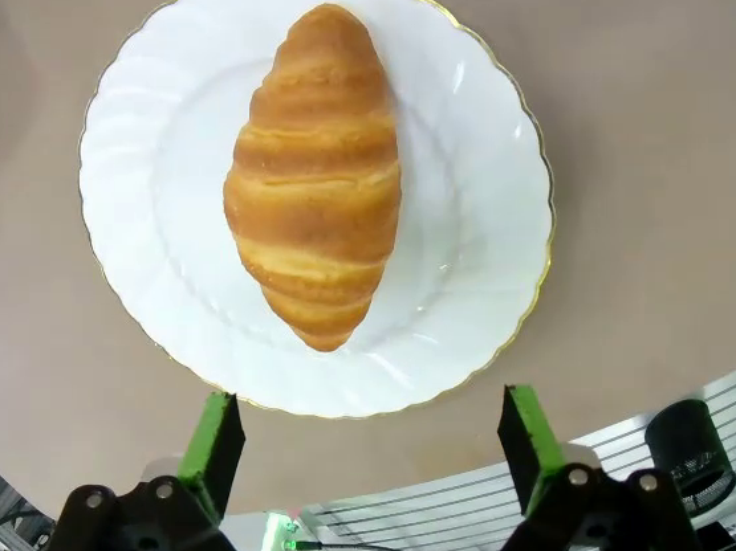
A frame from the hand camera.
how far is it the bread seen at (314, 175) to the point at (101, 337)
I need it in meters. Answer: Roughly 0.214 m.
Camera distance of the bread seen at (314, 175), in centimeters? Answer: Roughly 15.6 cm.
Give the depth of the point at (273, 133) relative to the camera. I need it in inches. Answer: Roughly 6.2 in.
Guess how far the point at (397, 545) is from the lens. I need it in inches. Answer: Roughly 24.0 in.
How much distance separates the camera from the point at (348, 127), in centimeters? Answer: Roughly 15.4 cm.
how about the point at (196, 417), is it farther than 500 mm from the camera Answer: Nope.
